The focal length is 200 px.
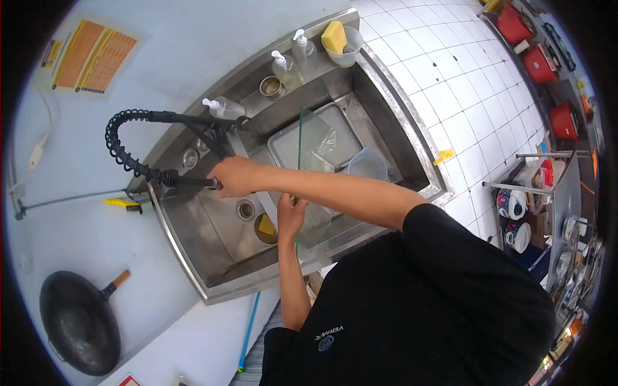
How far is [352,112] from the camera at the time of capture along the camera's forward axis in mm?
865

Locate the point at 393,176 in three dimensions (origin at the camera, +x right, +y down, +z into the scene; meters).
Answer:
(0.407, -0.103, 0.882)

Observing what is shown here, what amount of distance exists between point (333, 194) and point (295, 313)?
298mm

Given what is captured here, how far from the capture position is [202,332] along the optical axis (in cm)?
64.3

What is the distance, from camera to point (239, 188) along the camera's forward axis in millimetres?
328

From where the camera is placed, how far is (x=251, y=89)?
59.3cm

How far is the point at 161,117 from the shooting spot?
0.34m

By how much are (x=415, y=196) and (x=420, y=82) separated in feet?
5.08

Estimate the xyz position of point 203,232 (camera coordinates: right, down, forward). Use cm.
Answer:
(-57.7, 19.1, 97.2)

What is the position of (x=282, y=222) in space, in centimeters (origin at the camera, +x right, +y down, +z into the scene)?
(-5.7, 5.5, 43.7)

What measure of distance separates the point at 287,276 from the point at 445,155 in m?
0.61

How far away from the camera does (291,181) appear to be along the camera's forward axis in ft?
1.02

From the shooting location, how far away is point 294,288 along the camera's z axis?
0.41 m

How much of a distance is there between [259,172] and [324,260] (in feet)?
1.63

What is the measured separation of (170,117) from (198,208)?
0.76 m

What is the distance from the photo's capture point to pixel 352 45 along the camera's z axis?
504 mm

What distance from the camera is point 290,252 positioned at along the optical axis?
433mm

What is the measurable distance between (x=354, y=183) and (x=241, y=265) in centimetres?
99.7
